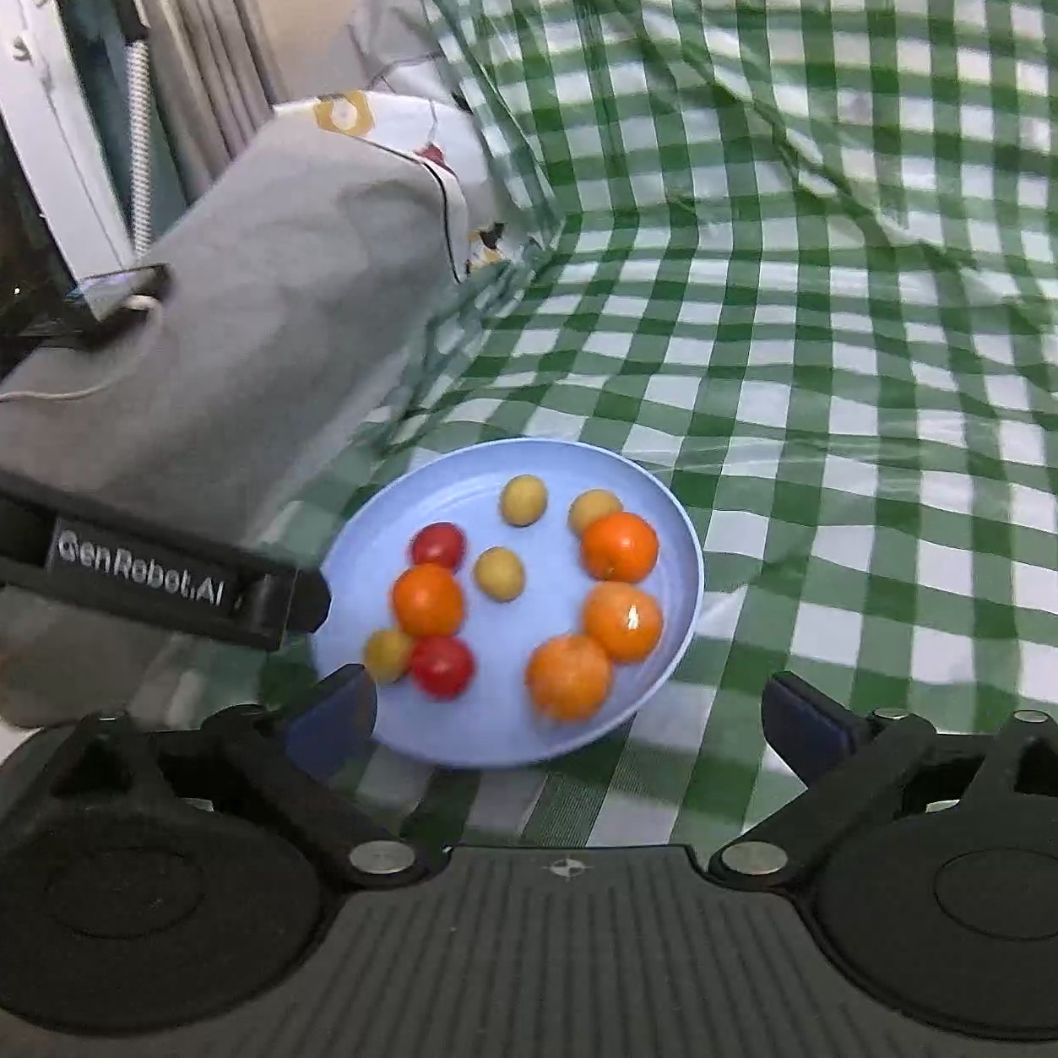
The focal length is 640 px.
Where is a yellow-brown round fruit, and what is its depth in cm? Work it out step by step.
Position in the image: (497, 572)
Endpoints: (483, 552), (516, 597)
Apparent size = √((516 - 483)² + (597 - 552)²) = 56 px
True size ≈ 2.8 cm
Distance = focal length × true size / apparent size = 640 × 2.8 / 56 = 32.0 cm
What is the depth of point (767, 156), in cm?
48.5
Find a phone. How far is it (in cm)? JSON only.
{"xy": [94, 317], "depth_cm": 28.8}
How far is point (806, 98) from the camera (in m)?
0.449
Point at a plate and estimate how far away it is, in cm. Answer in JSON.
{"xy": [488, 728], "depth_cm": 27.3}
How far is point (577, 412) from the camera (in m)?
0.395
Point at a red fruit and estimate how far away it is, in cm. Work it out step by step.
Position in the image: (441, 663)
Endpoints: (442, 637), (442, 698)
Apparent size = 698 - 637 = 61 px
True size ≈ 2.9 cm
Distance = focal length × true size / apparent size = 640 × 2.9 / 61 = 30.4 cm
